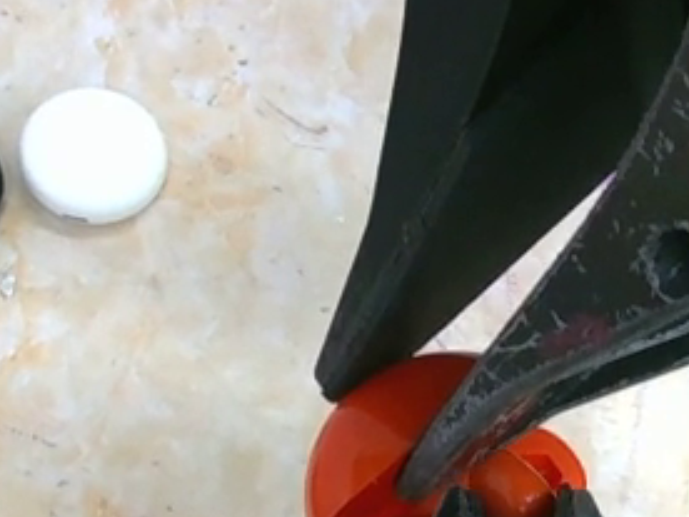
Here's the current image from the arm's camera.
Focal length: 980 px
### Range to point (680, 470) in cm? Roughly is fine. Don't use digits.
Thirty-five centimetres

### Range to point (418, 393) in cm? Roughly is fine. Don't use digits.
Sixteen centimetres

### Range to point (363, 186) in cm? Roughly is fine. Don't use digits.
Thirty-nine centimetres

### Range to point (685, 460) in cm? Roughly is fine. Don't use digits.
Thirty-six centimetres

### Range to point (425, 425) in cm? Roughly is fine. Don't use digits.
Fifteen centimetres

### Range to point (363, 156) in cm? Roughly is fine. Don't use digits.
Thirty-nine centimetres

